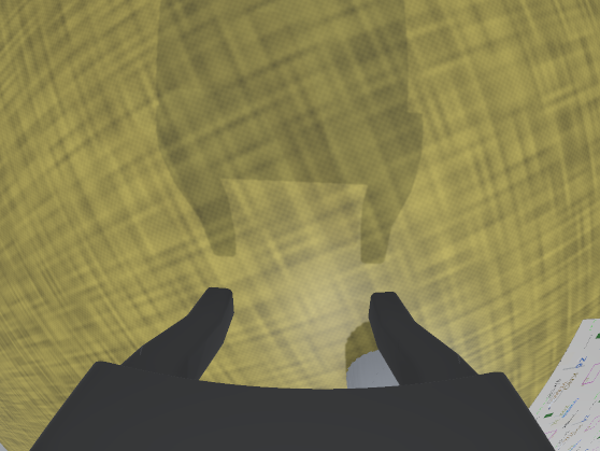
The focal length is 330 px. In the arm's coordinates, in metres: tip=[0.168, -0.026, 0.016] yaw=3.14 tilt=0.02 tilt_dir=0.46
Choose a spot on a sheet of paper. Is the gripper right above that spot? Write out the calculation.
Sheet of paper: pixel (595, 385)
Going straight down, the gripper lands at: (303, 280)
Gap right in the image ≈ 0.230 m
Gap up in the image ≈ -0.111 m
Image right, in the arm's axes = (cos(yaw), sin(yaw)) = (cos(3.14), sin(3.14)) = (-1.000, 0.002)
Image up, in the arm's axes = (-sin(yaw), cos(yaw)) = (-0.002, -1.000)
Move = gap right × image right + gap up × image up = 0.230 × (-1.000, 0.002) + (-0.111) × (-0.002, -1.000) = (-0.230, 0.111) m
New position = tip + move = (0.168, -0.026) + (-0.230, 0.111) = (-0.062, 0.085) m
Distance to move = √((-0.230)² + 0.111²) = 0.255 m
Lined up (within 0.02 m)? 0.255 ≥ 0.02, so no
